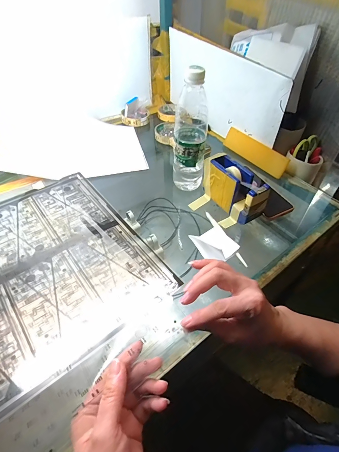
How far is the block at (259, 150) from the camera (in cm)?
63.2
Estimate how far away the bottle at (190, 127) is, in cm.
48.3
